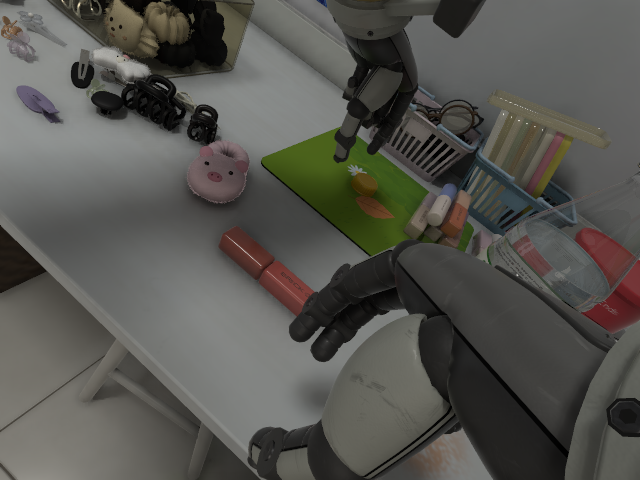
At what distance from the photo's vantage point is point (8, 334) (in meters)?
0.814

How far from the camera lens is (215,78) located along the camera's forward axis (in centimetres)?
45.4

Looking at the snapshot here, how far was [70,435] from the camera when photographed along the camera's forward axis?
0.745 metres

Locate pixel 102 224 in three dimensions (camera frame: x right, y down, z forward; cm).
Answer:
(-15.6, -1.1, 24.7)

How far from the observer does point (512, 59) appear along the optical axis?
1.622ft

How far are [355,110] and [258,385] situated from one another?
0.714 feet

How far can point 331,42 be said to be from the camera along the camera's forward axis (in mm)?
595

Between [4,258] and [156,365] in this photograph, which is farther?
[4,258]

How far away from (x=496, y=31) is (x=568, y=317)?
0.567m

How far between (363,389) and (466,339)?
2.5 cm

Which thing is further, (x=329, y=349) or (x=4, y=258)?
(x=4, y=258)

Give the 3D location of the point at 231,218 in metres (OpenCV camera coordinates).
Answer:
(-0.078, -0.019, 0.304)

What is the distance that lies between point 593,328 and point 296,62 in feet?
2.151

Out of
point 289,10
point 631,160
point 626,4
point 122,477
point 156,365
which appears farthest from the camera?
point 122,477

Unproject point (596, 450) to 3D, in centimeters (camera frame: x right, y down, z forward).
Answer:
(3.1, 2.4, 3.9)

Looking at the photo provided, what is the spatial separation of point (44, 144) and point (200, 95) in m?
0.187

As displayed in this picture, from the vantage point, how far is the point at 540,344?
57 mm

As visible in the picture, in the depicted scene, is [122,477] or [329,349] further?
[122,477]

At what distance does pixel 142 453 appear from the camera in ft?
2.549

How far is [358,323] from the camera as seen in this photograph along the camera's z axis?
0.530 feet

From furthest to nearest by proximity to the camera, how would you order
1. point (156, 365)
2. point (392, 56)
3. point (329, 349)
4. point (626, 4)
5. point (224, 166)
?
point (626, 4)
point (224, 166)
point (392, 56)
point (156, 365)
point (329, 349)

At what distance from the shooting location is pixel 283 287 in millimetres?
257

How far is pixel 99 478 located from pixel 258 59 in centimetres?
88.5
